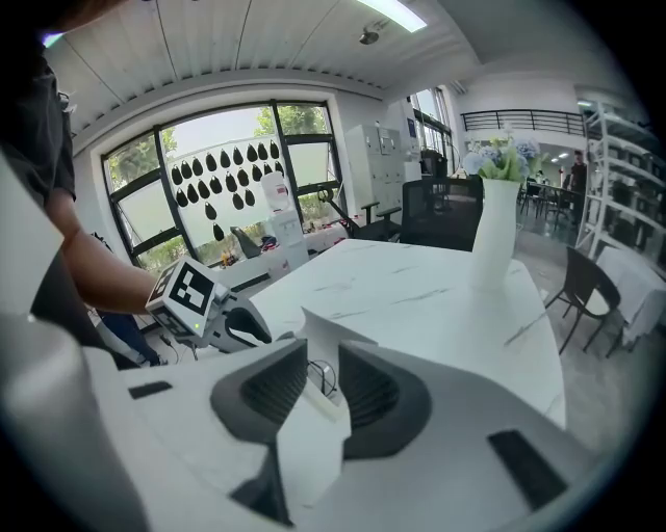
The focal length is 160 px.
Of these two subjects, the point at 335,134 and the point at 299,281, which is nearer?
the point at 299,281

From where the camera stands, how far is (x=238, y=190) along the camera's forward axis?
1966 mm

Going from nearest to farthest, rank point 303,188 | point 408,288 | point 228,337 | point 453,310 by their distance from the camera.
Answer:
point 228,337 → point 453,310 → point 408,288 → point 303,188

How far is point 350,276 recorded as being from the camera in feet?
1.472

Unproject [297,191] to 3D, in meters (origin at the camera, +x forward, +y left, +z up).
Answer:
(2.346, 0.452, 1.170)

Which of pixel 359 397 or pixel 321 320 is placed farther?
pixel 321 320

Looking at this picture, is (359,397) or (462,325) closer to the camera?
(359,397)

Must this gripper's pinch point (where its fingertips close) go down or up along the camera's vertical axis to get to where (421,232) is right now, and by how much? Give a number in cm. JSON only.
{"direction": "up", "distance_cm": 25.3}

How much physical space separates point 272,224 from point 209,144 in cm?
150.1

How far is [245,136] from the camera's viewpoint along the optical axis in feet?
5.685

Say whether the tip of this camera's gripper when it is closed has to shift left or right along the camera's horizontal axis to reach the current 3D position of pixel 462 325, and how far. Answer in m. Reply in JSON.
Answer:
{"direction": "right", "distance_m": 0.252}

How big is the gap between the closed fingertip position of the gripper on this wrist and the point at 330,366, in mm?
149

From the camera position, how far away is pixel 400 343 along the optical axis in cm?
23.1

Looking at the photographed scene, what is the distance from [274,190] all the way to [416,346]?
6.513 ft

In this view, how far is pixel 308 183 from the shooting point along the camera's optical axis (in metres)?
2.445

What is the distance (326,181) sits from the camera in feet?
8.435

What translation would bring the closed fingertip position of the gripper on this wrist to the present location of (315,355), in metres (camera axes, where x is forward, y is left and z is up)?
(0.133, 0.009, -0.098)

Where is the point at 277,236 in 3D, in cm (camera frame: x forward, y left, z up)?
(196.2, 62.2, 37.0)

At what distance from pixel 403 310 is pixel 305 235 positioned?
2.226m

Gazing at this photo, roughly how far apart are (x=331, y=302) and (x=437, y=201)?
35.40 inches

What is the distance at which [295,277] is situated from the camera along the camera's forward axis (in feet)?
1.692

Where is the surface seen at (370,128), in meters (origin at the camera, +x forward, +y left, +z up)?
(1.820, -0.665, 2.004)

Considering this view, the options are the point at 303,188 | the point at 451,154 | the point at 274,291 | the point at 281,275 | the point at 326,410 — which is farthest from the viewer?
the point at 451,154

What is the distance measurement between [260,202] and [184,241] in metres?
1.234

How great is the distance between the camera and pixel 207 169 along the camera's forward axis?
1.644 metres

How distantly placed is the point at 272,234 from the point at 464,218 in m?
2.420

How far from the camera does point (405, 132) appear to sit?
8.752ft
